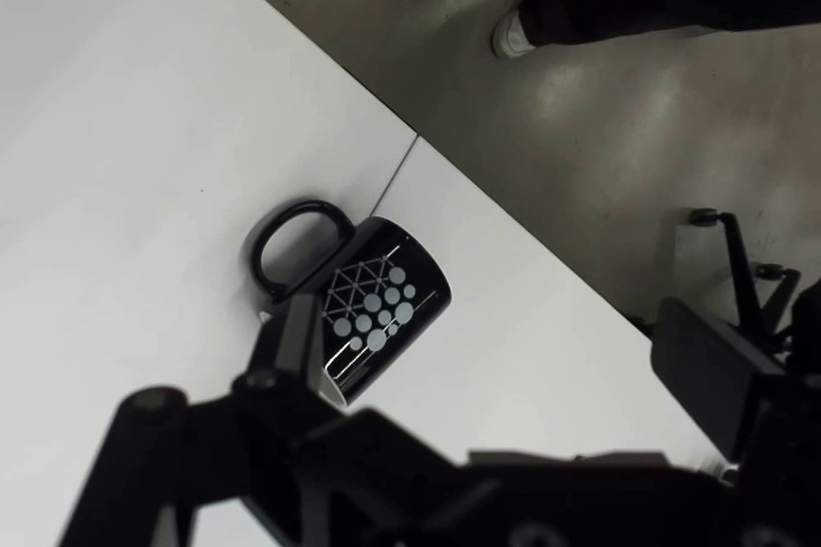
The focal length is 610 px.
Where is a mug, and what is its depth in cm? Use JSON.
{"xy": [381, 286], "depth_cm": 36.6}
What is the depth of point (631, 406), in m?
0.615
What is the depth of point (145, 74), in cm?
36.9
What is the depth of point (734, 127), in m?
1.981
